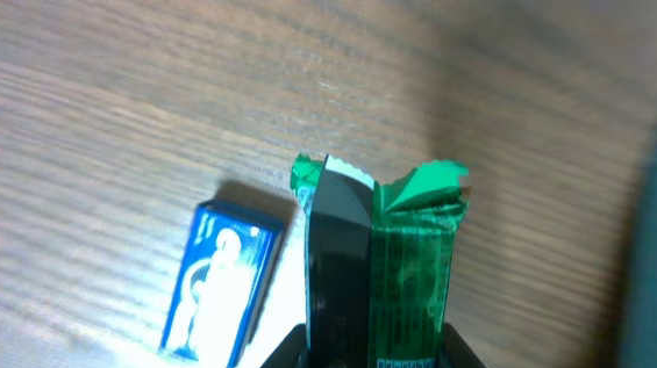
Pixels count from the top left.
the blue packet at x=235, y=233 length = 78 millimeters
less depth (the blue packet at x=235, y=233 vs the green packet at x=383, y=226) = The green packet
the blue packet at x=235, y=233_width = 40 millimeters
